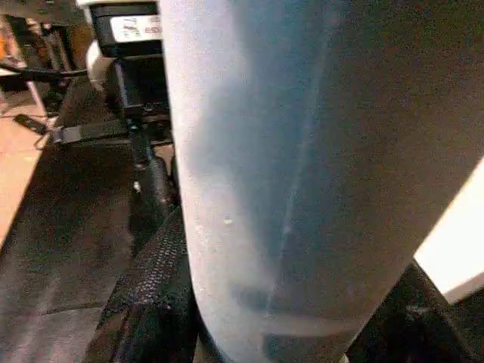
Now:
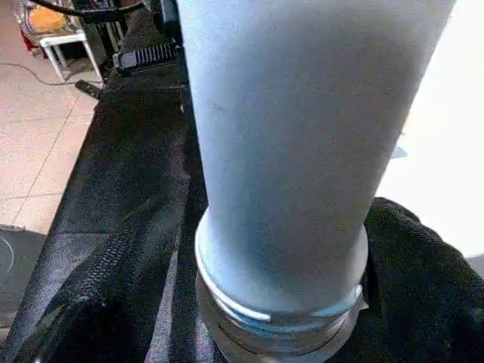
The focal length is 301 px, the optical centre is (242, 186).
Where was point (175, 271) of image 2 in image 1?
hidden
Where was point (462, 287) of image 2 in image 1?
on the gripper
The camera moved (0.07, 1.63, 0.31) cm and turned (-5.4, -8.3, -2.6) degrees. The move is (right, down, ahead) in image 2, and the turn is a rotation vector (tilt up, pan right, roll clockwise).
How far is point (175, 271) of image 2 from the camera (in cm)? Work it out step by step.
Same point in image 1: hidden, so can't triangulate
Depth ≈ 16.6 cm
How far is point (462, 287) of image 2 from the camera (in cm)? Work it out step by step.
Same point in image 1: it moves with the camera, so can't triangulate
Depth ≈ 5.9 cm
